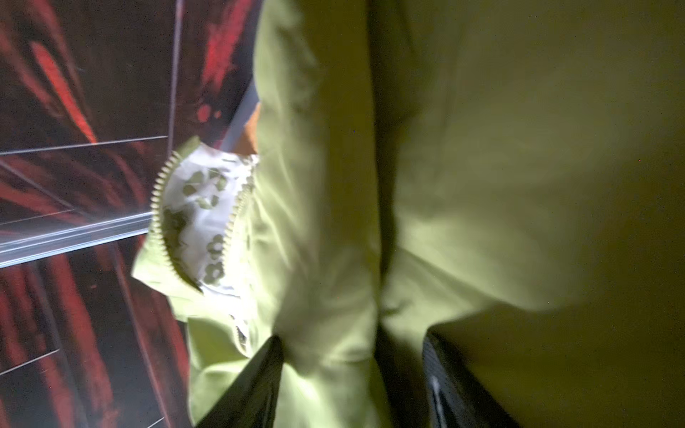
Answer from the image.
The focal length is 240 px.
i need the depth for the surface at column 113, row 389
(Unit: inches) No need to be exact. 20
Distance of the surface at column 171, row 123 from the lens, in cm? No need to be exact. 22
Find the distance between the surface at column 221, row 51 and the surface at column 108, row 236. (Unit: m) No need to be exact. 0.62
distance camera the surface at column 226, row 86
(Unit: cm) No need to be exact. 19
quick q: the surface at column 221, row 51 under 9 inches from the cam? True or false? True
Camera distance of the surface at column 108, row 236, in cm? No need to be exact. 54
